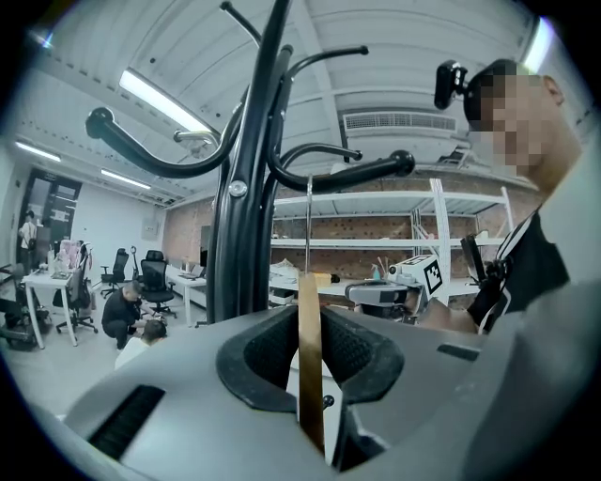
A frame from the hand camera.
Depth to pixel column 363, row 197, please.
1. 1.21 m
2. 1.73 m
1. 1.21 m
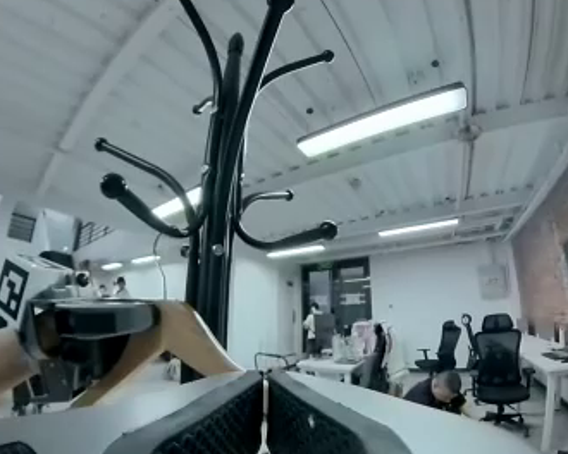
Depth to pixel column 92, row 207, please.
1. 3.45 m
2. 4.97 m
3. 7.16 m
1. 3.45 m
